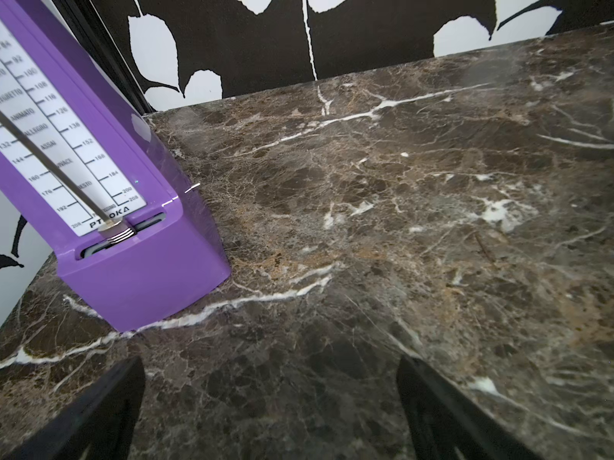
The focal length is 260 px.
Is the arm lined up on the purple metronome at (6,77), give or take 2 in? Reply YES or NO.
NO
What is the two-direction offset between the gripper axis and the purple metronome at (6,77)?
Left by 11.1 cm, up by 9.0 cm.
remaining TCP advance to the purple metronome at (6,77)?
About 5.9 cm.
